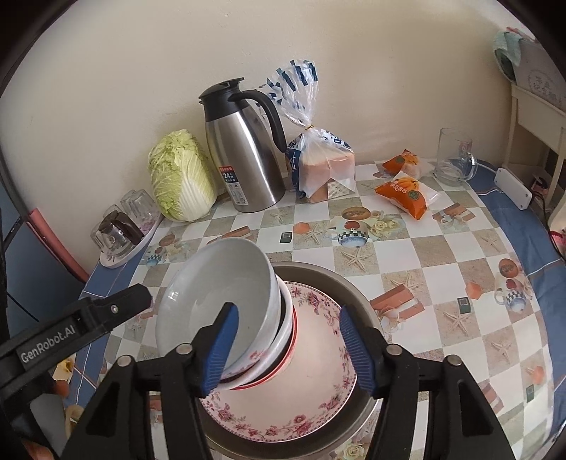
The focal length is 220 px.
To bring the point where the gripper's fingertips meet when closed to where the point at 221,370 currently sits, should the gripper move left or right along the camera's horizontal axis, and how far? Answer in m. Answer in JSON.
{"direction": "left", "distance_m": 0.029}

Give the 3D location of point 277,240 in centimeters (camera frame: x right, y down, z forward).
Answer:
(-1.6, -1.5, 37.9)

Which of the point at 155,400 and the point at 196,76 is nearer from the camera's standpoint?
the point at 155,400

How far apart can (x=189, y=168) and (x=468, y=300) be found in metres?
0.536

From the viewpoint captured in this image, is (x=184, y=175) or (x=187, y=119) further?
(x=187, y=119)

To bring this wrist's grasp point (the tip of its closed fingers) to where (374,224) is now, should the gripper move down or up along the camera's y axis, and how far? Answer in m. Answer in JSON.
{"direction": "up", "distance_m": 0.079}

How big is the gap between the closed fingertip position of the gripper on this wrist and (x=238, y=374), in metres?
0.057

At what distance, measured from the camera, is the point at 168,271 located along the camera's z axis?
0.399 meters

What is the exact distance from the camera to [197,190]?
42.3 cm

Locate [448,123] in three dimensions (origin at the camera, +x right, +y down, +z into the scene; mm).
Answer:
(413, -323, 371)

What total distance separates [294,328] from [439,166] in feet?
1.564

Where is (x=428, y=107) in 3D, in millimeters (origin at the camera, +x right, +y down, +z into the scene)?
(341, -343, 356)

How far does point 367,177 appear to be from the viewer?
1.471ft

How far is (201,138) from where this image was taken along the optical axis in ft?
1.502

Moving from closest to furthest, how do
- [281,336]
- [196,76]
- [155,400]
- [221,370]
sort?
1. [221,370]
2. [281,336]
3. [155,400]
4. [196,76]

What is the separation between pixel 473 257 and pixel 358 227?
0.210 m

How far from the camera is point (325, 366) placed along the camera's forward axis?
198 millimetres

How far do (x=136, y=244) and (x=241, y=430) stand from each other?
531 mm

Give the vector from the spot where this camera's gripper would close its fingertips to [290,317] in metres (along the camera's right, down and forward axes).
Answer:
(0.002, 0.011, 0.020)

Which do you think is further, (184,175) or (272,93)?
(184,175)

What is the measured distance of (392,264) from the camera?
11.55 inches

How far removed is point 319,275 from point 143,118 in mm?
597

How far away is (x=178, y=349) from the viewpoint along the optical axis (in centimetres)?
7.3

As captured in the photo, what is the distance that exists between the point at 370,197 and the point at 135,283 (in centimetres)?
53.7

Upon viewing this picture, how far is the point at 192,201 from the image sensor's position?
427 mm

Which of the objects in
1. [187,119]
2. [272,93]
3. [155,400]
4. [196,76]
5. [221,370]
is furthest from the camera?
[187,119]

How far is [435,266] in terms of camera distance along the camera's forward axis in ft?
0.879
